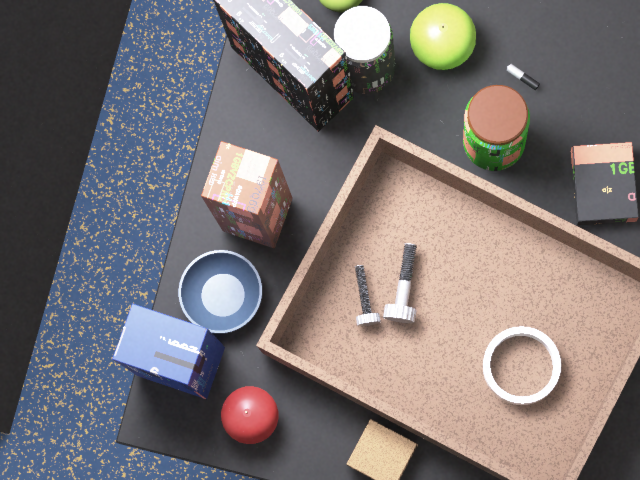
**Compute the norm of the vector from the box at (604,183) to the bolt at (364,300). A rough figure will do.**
0.3 meters

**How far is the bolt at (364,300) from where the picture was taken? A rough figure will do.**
2.1 meters

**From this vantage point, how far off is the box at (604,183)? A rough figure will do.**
2.1 meters

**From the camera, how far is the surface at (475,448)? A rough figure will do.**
2.1 meters

